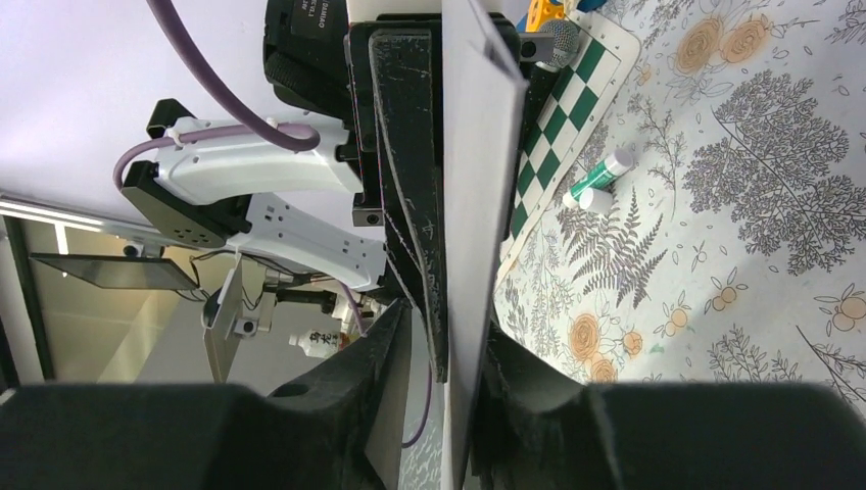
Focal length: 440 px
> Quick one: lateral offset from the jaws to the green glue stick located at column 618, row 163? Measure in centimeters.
Laterally, the green glue stick located at column 618, row 163 lies away from the gripper tips by 14.6 cm to the right.
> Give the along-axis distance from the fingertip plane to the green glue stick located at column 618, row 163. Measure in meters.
Moving straight along its axis, the tool tip reaches the level of the green glue stick located at column 618, row 163 after 0.198 m.
